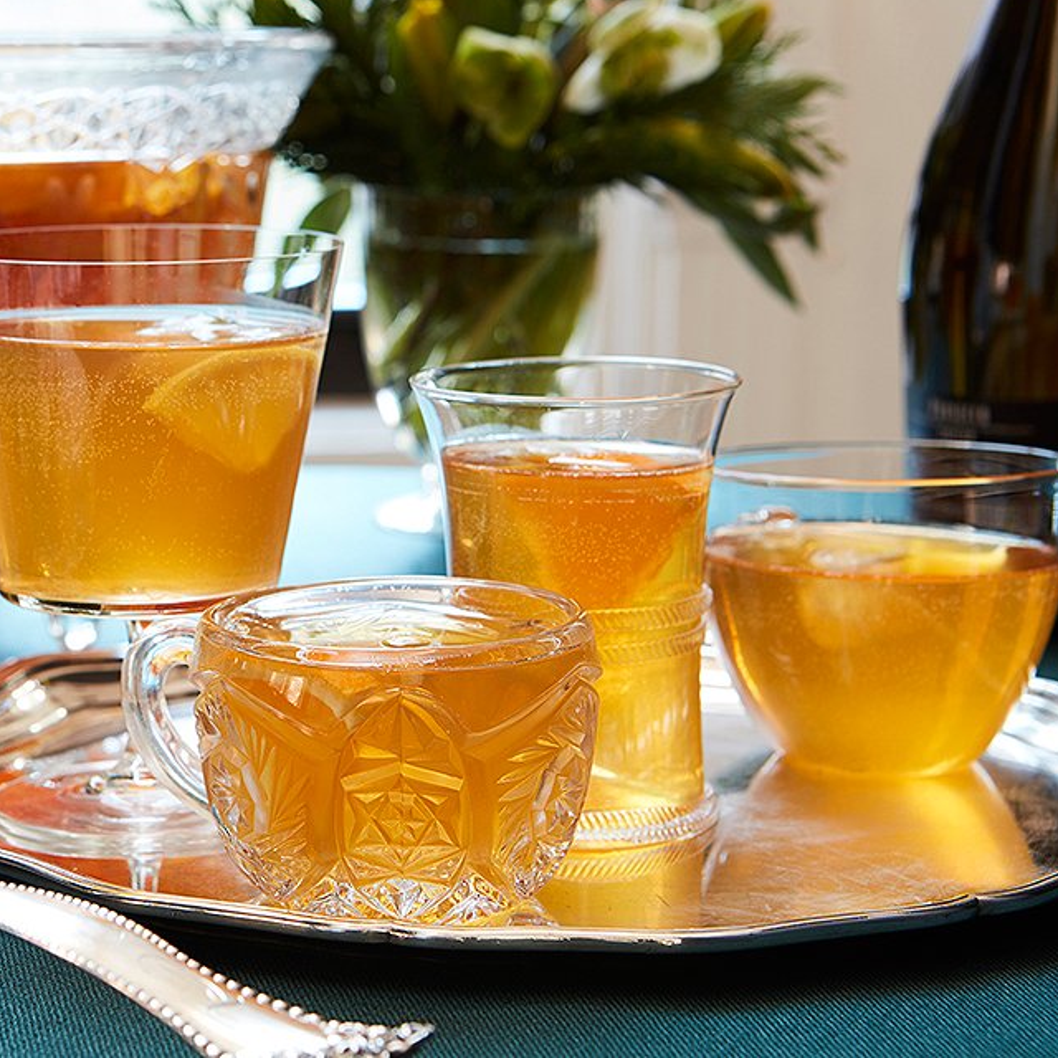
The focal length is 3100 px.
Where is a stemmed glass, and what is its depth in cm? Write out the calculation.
Position in the image: (129, 450)
Edge pixels: (91, 852), (151, 228)
Span in the image = sqrt((151 - 91)^2 + (852 - 228)^2) = 627 px
True span ≈ 14.1 cm
Depth = focal length * true span / span in the image = 3100 * 14.1 / 627 = 69.7 cm
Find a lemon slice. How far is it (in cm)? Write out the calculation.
Position in the image: (238, 402)
Edge pixels: (146, 414), (314, 379)
Span in the image = sqrt((314 - 146)^2 + (414 - 379)^2) = 172 px
True span ≈ 3.8 cm
Depth = focal length * true span / span in the image = 3100 * 3.8 / 172 = 68.5 cm
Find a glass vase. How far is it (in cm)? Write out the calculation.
Position in the image: (465, 288)
Edge pixels: (364, 352), (592, 207)
Span in the image = sqrt((592 - 364)^2 + (352 - 207)^2) = 270 px
True span ≈ 9.2 cm
Depth = focal length * true span / span in the image = 3100 * 9.2 / 270 = 105.6 cm
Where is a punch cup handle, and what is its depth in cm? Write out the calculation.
Position in the image: (156, 710)
Edge pixels: (152, 627), (177, 795)
Span in the image = sqrt((177 - 152)^2 + (795 - 627)^2) = 170 px
True span ≈ 3.6 cm
Depth = focal length * true span / span in the image = 3100 * 3.6 / 170 = 65.6 cm
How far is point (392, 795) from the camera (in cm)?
60.7
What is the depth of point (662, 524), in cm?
67.6
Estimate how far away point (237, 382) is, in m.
0.692
